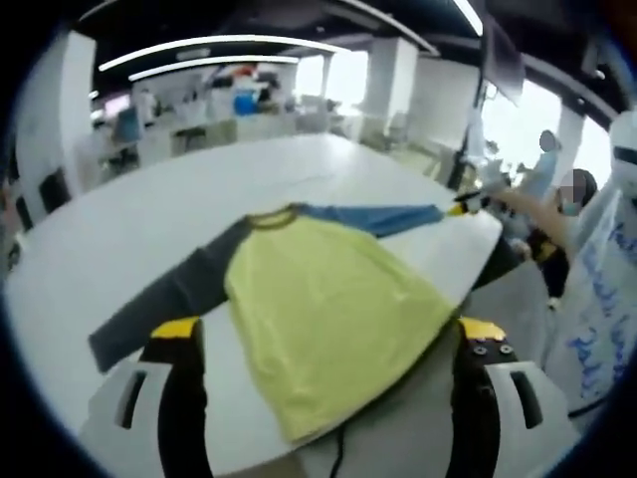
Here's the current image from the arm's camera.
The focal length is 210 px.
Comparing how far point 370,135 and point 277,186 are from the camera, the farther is point 370,135.
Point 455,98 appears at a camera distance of 3.32 meters.
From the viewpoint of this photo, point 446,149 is 1.97 meters away.
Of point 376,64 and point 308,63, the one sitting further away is point 308,63.
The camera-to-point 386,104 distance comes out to 3.70 meters.
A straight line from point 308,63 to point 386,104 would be 2.86 meters long.
